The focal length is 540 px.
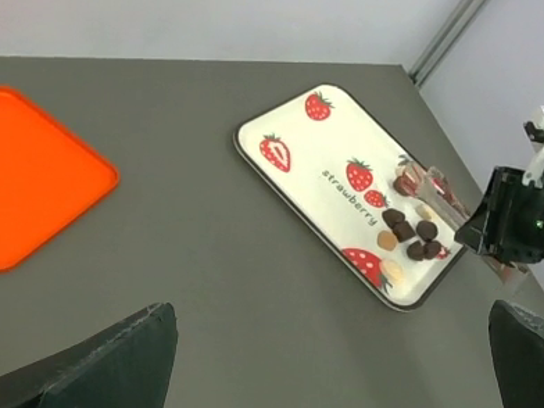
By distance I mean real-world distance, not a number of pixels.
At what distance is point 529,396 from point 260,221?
60.3 cm

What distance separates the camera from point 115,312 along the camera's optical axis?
573 mm

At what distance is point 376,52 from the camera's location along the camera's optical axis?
0.997m

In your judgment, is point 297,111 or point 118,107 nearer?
point 118,107

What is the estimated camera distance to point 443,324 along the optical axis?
0.721 meters

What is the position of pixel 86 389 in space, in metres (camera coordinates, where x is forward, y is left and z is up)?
(0.099, 0.033, -0.034)

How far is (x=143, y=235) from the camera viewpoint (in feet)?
2.095

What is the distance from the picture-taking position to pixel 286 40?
0.884 metres

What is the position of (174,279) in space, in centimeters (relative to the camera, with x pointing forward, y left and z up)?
(61.9, 10.9, -8.6)

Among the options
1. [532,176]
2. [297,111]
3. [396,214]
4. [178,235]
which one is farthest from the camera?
[297,111]

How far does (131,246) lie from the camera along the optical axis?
625 mm

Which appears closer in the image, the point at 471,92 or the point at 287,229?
the point at 287,229

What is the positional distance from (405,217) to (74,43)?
0.510 metres

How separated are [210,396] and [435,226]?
42.5cm

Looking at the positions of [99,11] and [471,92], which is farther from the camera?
[471,92]

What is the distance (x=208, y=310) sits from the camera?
0.613 meters

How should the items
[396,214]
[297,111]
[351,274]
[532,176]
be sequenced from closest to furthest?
[532,176]
[351,274]
[396,214]
[297,111]

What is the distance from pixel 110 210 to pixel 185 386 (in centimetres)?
22.1

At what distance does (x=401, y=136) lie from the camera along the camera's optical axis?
92.5 cm

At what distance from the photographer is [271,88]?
86.9 cm

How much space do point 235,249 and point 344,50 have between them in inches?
18.29

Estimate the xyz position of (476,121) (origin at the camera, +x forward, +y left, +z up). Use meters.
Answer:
(0.987, -0.380, 0.154)

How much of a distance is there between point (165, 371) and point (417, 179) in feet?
2.523
